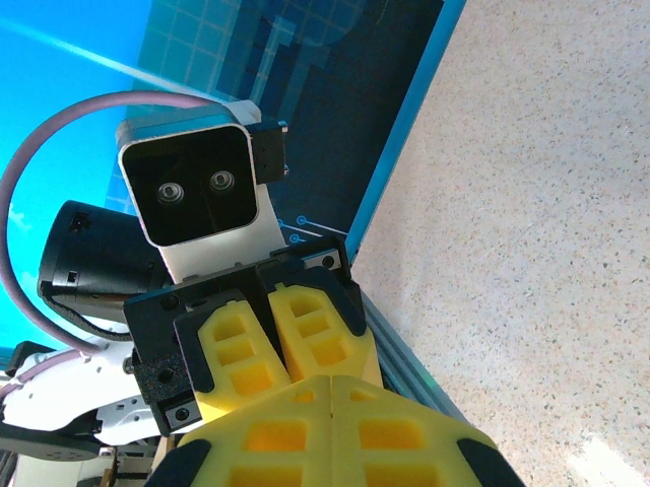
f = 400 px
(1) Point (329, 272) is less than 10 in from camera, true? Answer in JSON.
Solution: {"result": true}
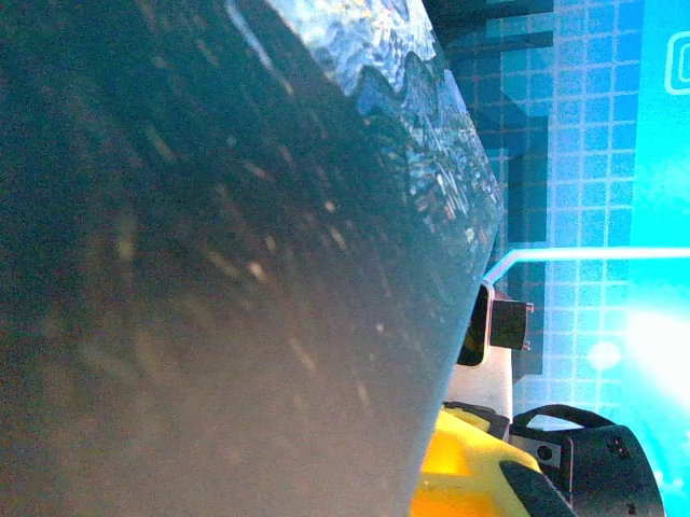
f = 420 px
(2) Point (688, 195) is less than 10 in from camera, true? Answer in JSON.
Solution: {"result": false}
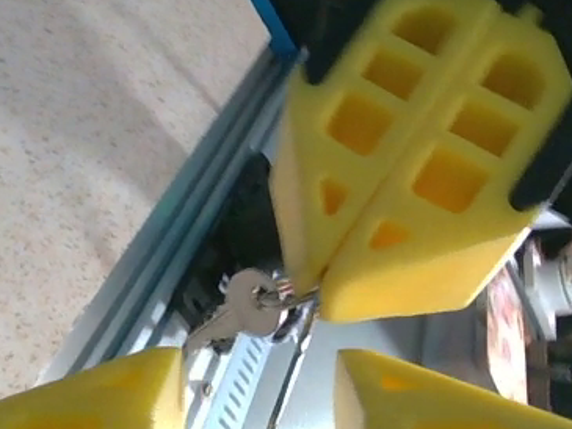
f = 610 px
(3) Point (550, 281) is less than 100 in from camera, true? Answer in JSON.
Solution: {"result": true}
